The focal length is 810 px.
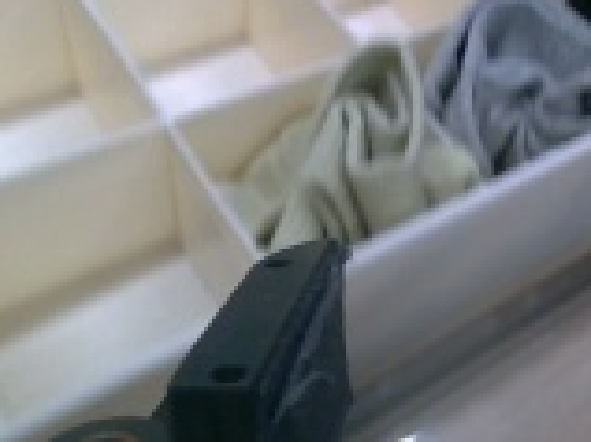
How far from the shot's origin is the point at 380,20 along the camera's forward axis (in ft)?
0.971

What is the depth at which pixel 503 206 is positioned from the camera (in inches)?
6.63

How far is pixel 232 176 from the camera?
22.7 centimetres

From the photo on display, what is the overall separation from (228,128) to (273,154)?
1.4 centimetres

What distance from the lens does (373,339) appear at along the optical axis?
19.8 cm

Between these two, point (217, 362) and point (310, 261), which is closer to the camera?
point (217, 362)

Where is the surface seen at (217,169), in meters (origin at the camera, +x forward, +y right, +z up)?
(0.221, -0.019, 0.014)

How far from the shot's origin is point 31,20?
238mm

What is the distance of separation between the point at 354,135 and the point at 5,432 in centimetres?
8.8

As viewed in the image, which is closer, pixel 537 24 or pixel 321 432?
pixel 321 432

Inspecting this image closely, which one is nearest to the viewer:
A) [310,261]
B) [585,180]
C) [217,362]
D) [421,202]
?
[217,362]

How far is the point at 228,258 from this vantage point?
0.646ft

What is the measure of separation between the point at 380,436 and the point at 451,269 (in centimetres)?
5.0

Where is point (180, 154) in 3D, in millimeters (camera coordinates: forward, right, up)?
(197, -25, 15)

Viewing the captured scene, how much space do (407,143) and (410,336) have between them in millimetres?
65

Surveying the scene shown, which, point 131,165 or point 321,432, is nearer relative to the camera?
point 321,432

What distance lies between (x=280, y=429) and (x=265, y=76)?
211 mm

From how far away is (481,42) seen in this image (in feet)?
0.672

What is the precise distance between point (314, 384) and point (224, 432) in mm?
17

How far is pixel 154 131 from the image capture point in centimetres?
19.8

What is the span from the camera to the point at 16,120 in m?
0.254

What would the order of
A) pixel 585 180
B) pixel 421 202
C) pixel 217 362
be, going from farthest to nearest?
pixel 585 180 > pixel 421 202 > pixel 217 362

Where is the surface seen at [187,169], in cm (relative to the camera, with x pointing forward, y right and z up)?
(19.7, -2.4, 1.2)
